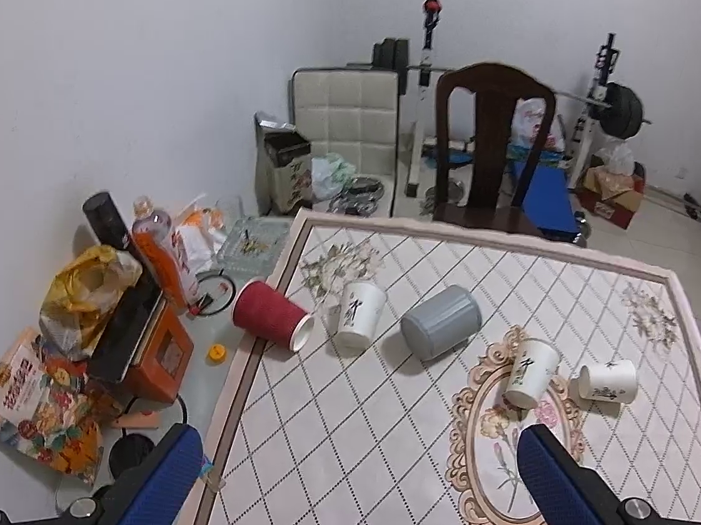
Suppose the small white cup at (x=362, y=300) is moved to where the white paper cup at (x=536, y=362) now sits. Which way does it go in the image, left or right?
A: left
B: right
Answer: B
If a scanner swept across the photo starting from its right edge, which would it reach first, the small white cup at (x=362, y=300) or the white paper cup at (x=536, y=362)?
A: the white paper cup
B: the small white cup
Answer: A
